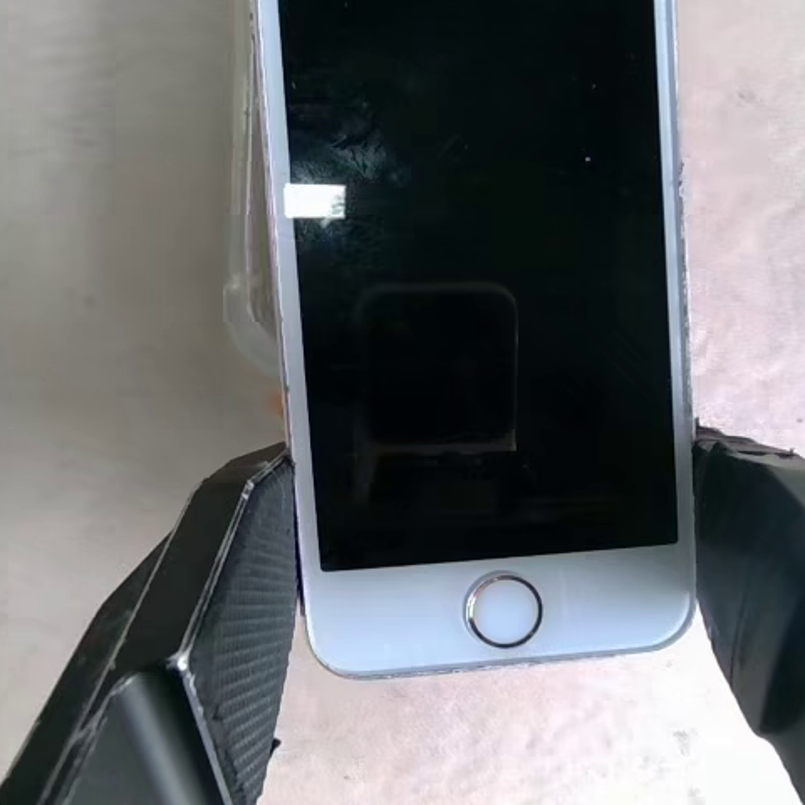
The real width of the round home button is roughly 10mm.
